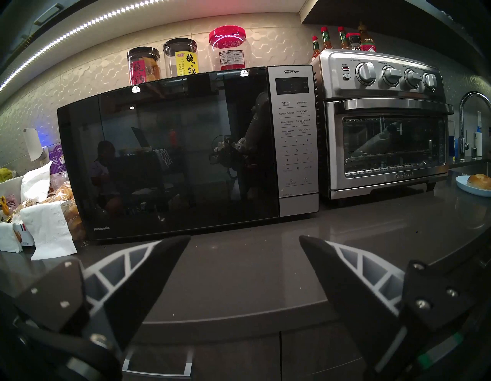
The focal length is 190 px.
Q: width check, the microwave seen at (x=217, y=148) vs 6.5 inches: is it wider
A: yes
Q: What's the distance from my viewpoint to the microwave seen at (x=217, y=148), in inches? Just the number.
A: 13.4
